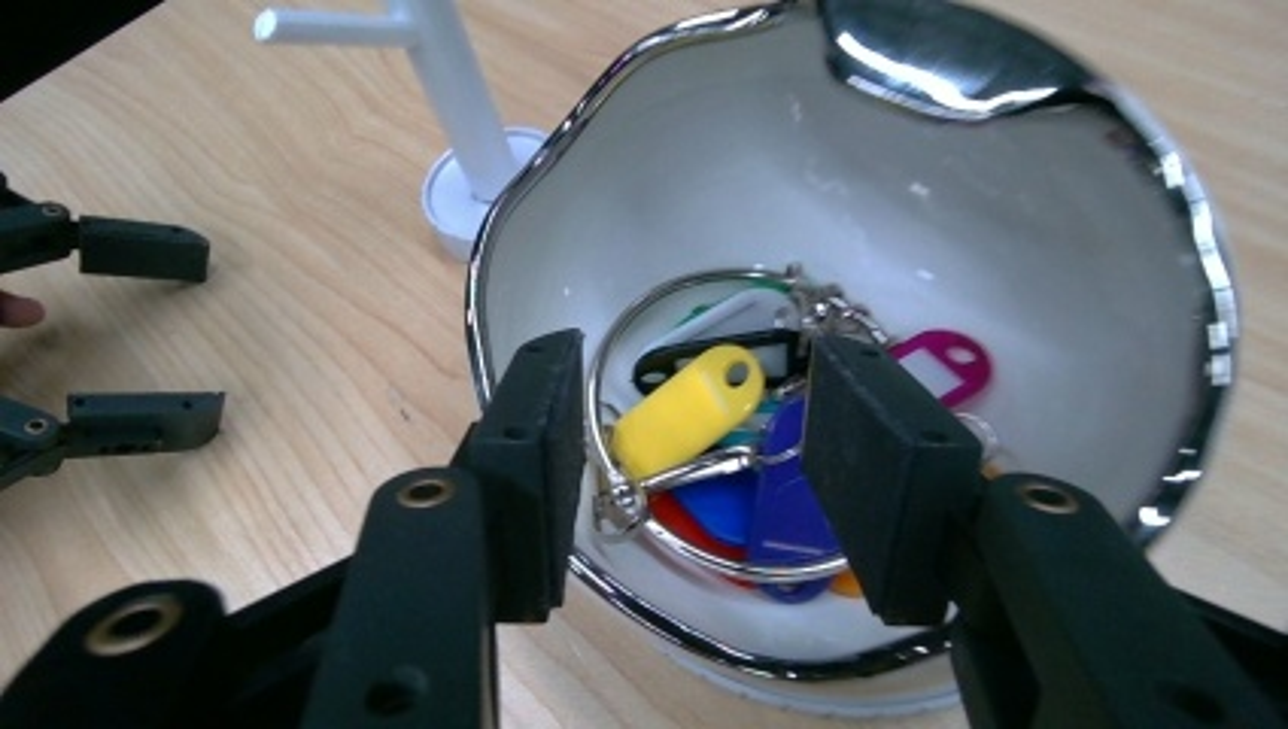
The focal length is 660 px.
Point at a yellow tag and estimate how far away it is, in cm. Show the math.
Position in the image: (688, 408)
Edge pixels: (620, 463), (759, 359)
Apparent span = √((759 - 620)² + (463 - 359)²) = 174 px
Actual span ≈ 4.2 cm
Depth = focal length × actual span / apparent span = 660 × 4.2 / 174 = 15.9 cm
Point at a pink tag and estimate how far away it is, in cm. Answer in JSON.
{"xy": [952, 366], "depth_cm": 16.5}
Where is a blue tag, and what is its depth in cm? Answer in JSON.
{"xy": [776, 493], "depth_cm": 14.8}
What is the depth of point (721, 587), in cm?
15.0
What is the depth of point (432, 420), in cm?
22.1
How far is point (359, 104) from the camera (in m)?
0.308
